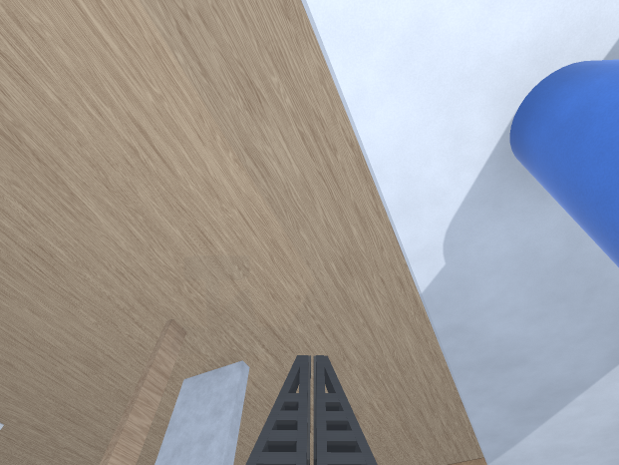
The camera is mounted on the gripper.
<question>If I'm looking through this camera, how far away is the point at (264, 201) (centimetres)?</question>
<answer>About 105.6 cm.</answer>
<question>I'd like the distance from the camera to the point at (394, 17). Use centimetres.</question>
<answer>15.2 cm or so.</answer>
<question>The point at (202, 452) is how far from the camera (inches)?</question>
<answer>It's 48.5 in away.</answer>
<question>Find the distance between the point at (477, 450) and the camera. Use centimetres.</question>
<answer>Somewhere near 204.9 cm.</answer>
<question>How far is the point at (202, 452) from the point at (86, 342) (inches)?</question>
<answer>Estimated: 28.1 in.</answer>
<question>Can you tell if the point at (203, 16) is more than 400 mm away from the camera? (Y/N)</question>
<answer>Y</answer>
